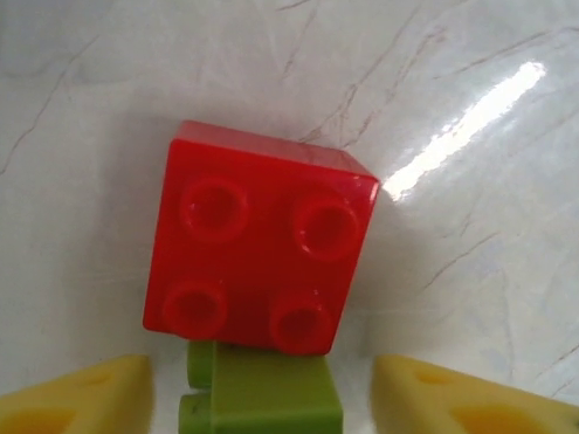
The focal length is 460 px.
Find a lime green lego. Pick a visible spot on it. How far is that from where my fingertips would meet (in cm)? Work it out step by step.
Where the fingertips would meet: pixel (261, 378), depth ≈ 9.3 cm
Lime green lego: pixel (267, 424), depth ≈ 6.5 cm
Forward = object depth − fingertip depth = 6.5 − 9.3 = -2.8 cm
Right of the fingertips ≈ 0.1 cm
Down from the fingertips ≈ -0.4 cm
Total distance = √(forward² + right² + down²) = √((-2.8)² + 0.1² + (-0.4)²) = 2.8 cm
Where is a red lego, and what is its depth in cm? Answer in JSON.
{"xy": [259, 250], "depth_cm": 7.0}
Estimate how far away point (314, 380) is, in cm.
7.1
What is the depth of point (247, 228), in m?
0.069
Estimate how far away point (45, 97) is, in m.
0.079
